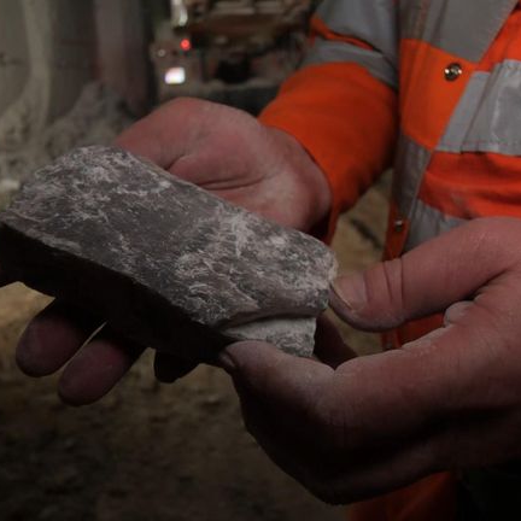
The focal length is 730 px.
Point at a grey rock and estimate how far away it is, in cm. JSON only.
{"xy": [162, 256], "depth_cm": 23.6}
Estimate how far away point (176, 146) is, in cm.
28.1
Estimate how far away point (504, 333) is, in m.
0.181
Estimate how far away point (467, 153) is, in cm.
24.8
